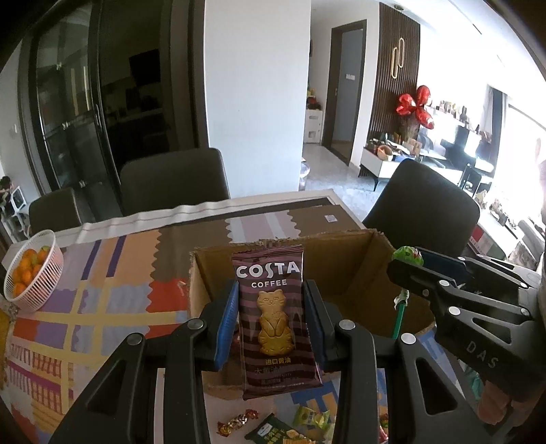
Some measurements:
Q: What distance is the lollipop @ <407, 256> from the camera at? A rough figure will do. Reply in plain English.
A: 5 inches or so.
Q: Which one is less deep in the scene, the brown Costa Coffee biscuit packet @ <274, 324> or point <247, 156>? Reply in plain English.
A: The nearer one is the brown Costa Coffee biscuit packet @ <274, 324>.
Q: How far apart are the brown Costa Coffee biscuit packet @ <274, 324> and the patterned tablecloth @ <102, 307> in real space, point to point? A rough figure will do. Reply in plain English.
A: I get 15 inches.
Q: What's the distance to the patterned tablecloth @ <102, 307> from the camera position? A rough figure will do. Reply in plain English.
A: Somewhere near 11 inches.
Q: From this vantage point, how far off is the open cardboard box @ <361, 269>? A rough figure will do. Reply in plain English.
A: 11 inches from the camera.
Q: Which is closest to the camera between point <424, 161> and point <245, 346>? Reply in plain English.
A: Point <245, 346> is nearer.
